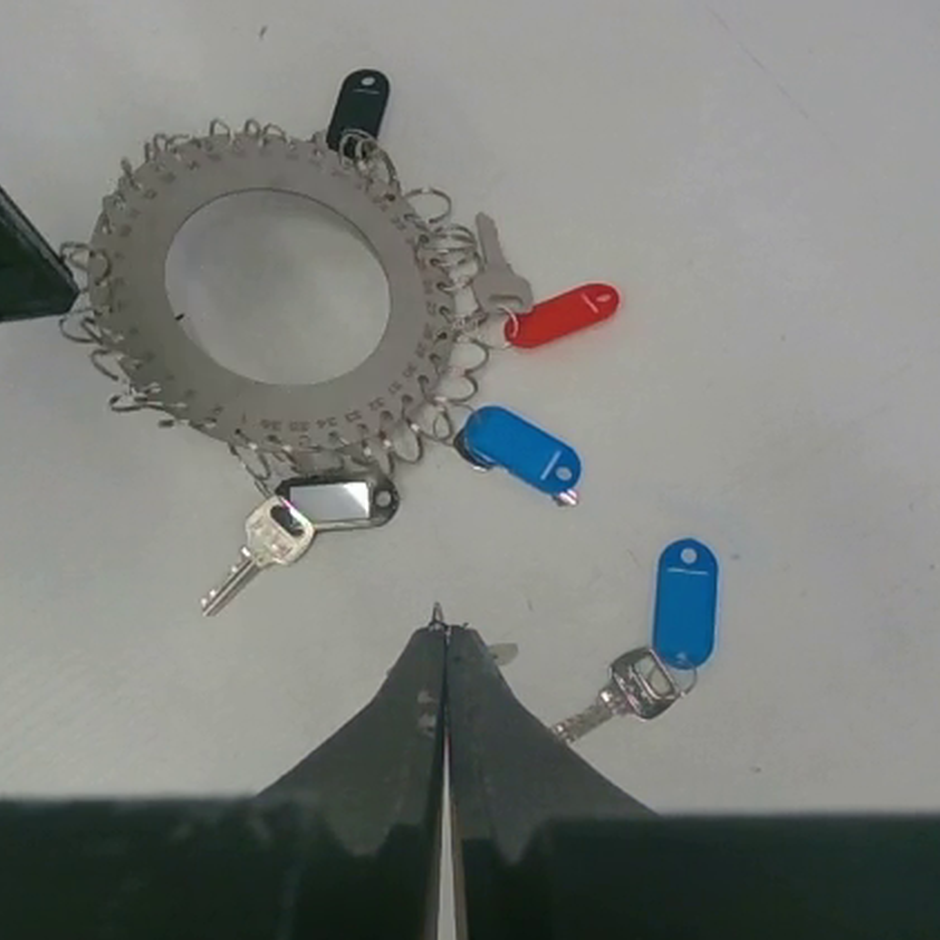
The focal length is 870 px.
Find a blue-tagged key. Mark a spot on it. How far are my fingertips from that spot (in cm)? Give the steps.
Where the fingertips would meet: pixel (445, 650), depth ≈ 14.9 cm
Blue-tagged key: pixel (686, 592), depth ≈ 32.1 cm
Forward = object depth - fingertip depth = 32.1 - 14.9 = 17.2 cm
Right of the fingertips ≈ 8.7 cm
Down from the fingertips ≈ -0.1 cm
Straight-line distance = sqrt(forward^2 + right^2 + down^2) = sqrt(17.2^2 + 8.7^2 + (-0.1)^2) = 19.3 cm
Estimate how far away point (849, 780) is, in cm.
30.5
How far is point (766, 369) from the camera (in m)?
0.35
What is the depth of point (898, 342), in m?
0.35
